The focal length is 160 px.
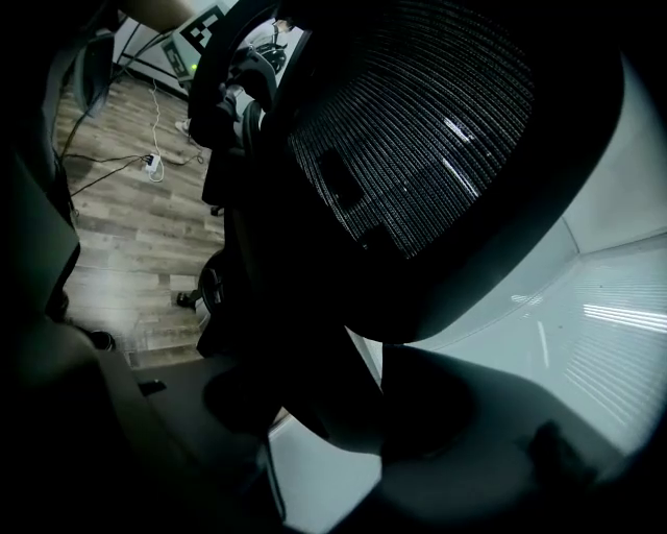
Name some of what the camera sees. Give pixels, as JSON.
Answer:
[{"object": "backrest", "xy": [417, 136]}]

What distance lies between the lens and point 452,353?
0.785m

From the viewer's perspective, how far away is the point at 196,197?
3.293 feet

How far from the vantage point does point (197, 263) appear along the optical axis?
0.861 m

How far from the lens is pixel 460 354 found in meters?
0.730
